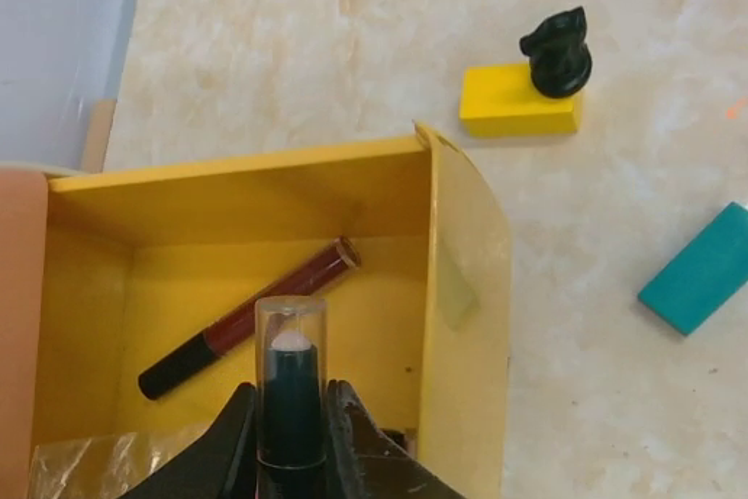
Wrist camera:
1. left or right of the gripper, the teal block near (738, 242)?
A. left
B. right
B. right
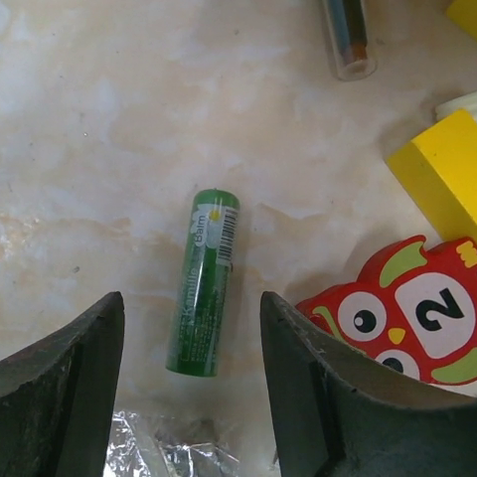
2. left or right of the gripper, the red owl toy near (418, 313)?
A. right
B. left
A. right
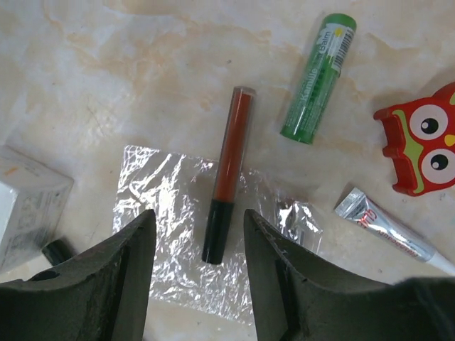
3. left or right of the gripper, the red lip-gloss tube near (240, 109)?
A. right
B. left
A. right
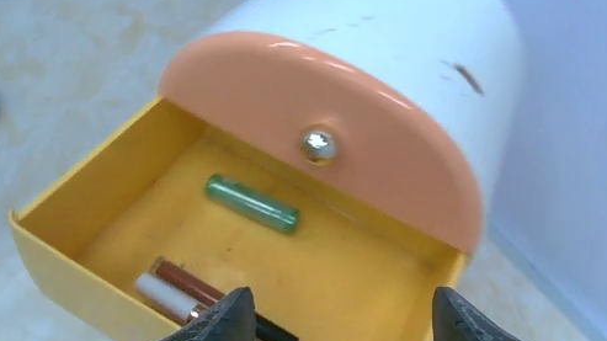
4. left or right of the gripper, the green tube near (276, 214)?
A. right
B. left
B. left
